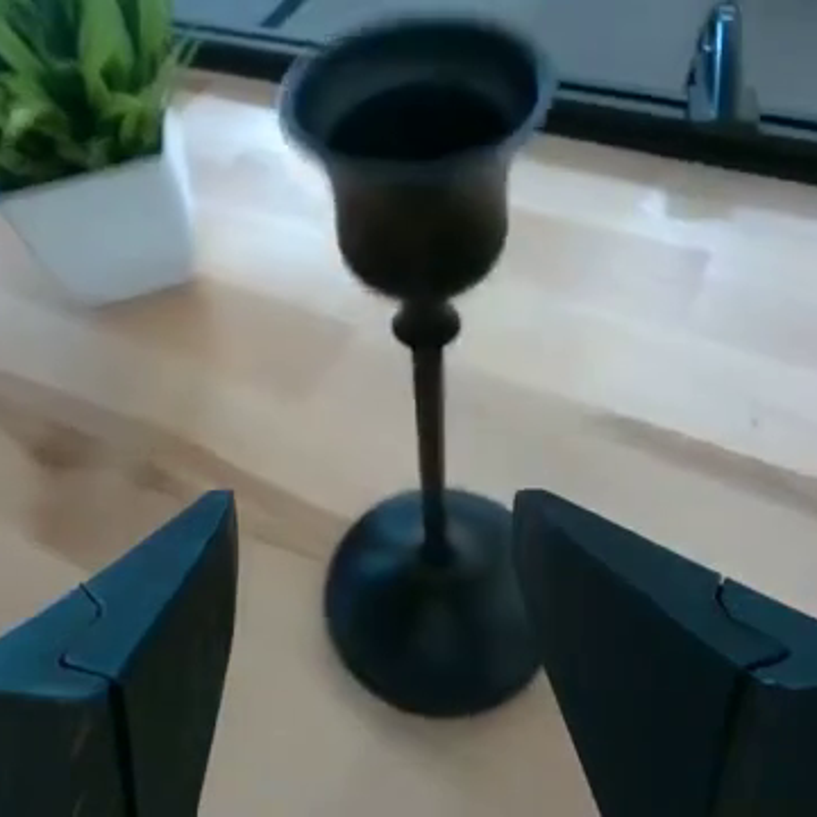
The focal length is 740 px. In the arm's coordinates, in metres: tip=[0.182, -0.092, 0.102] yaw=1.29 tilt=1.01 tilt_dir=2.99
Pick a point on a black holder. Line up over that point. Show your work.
Black holder: at (411, 105)
Where the gripper would land: (445, 724)
Error right in the picture ≈ 0.011 m (measured in the arm's xy plane; from this camera angle, the point appears left of the landing spot)
Error up in the picture ≈ 0.040 m
Picture right, in the arm's axes = (cos(yaw), sin(yaw)) = (cos(1.29), sin(1.29)) = (0.277, 0.961)
Picture up, in the arm's axes = (-sin(yaw), cos(yaw)) = (-0.961, 0.277)
Move = error right × picture right + error up × picture up = 0.011 × (0.277, 0.961) + 0.040 × (-0.961, 0.277) = (-0.035, 0.022) m
Goal = tip + move = (0.182, -0.092) + (-0.035, 0.022) = (0.147, -0.070) m
Distance to move = √((-0.035)² + 0.022²) = 0.041 m
Lined up before the move (within 0.02 m)? 0.041 ≥ 0.02, so no
